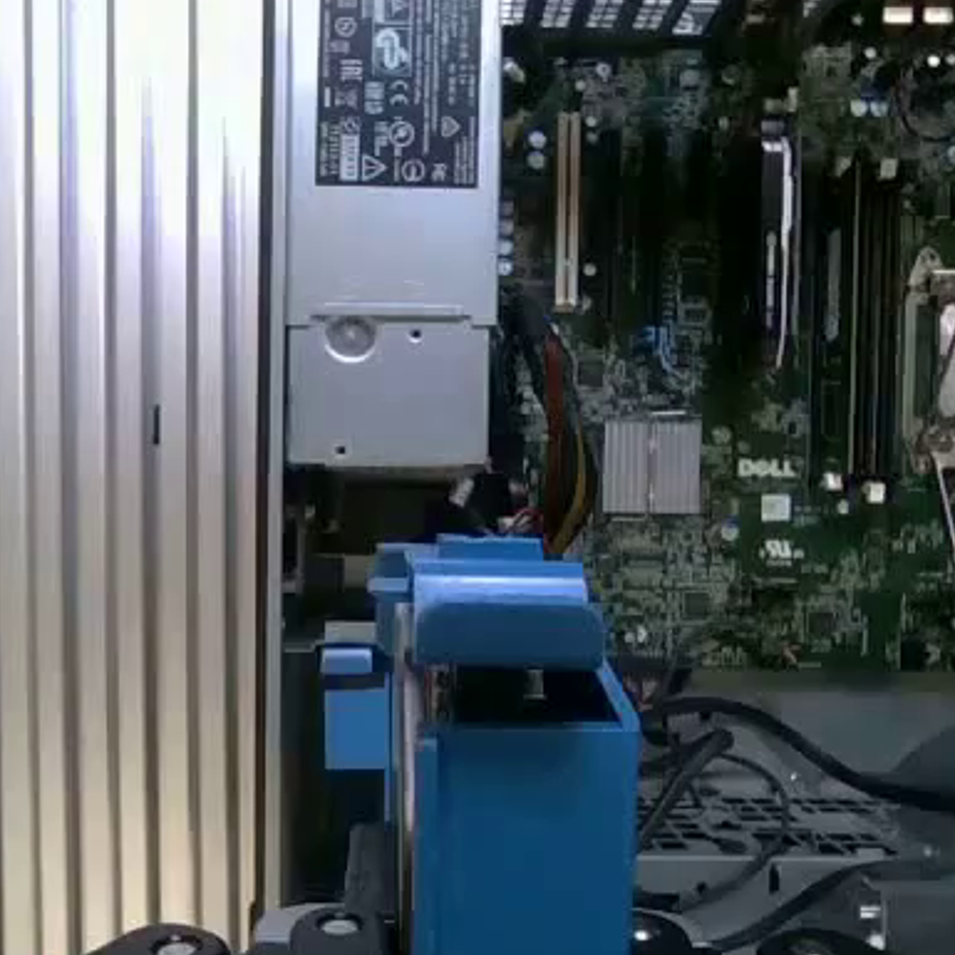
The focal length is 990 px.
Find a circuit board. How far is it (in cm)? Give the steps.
Location: (812, 559)
Edges: (828, 48), (848, 667)
Size in pixels = sqrt((848 - 828)^2 + (667 - 48)^2) = 619 px
Real size ≈ 28.0 cm
Distance from the camera = focal length * real size / size in pixels = 990 * 28.0 / 619 = 44.8 cm
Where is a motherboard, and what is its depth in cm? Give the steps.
Location: (884, 430)
Edges: (838, 45), (838, 668)
Size in pixels = 668 - 45 = 623 px
Real size ≈ 28.1 cm
Distance from the camera = focal length * real size / size in pixels = 990 * 28.1 / 623 = 44.7 cm
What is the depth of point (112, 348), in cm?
47.4
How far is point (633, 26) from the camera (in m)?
0.425
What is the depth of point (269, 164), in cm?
31.0
